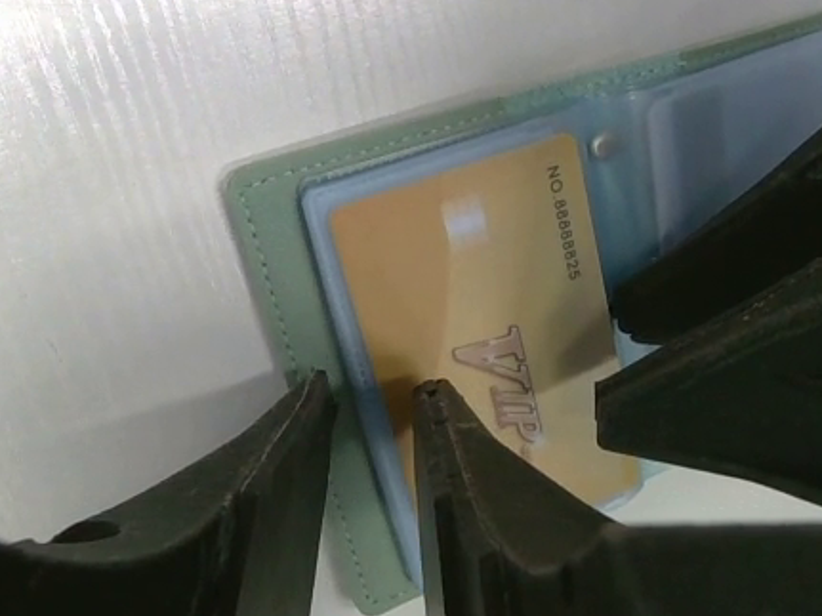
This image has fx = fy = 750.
Considering only the image's vertical axis, the way the card holder seen at [679, 130] lies from the gold-tan card is up.
The horizontal direction the card holder seen at [679, 130] must move in the image to reach the gold-tan card is left.
